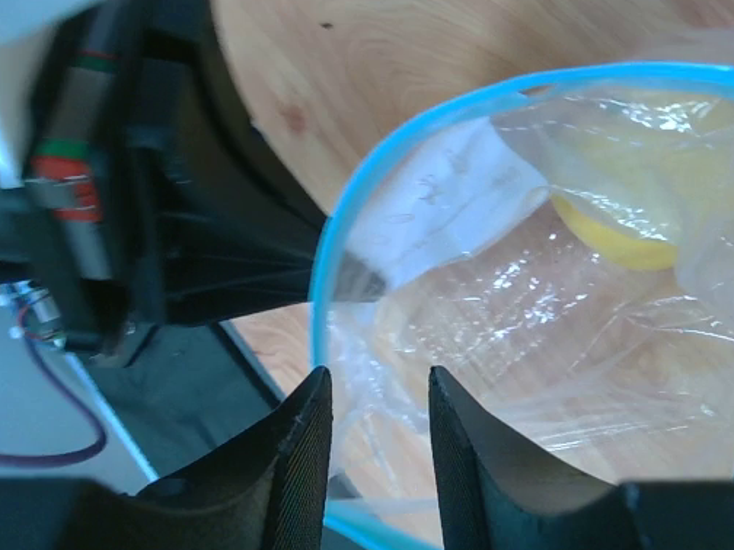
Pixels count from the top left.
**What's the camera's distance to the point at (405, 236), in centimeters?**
18.1

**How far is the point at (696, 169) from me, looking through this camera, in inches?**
7.9

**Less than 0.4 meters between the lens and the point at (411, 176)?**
Yes.

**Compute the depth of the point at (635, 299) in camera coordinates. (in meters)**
0.218

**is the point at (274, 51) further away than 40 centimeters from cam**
No.

